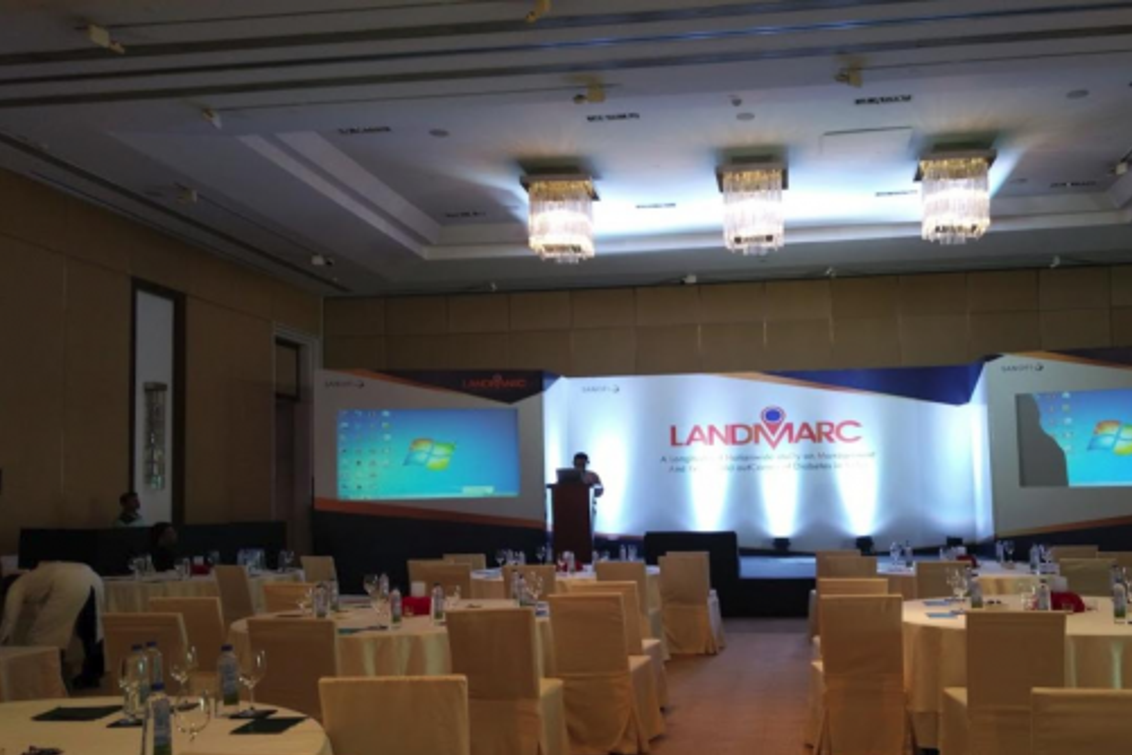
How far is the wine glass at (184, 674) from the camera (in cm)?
374.2
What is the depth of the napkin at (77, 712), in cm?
379.5
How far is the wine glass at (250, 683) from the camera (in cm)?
365.0
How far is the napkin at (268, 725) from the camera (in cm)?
346.3
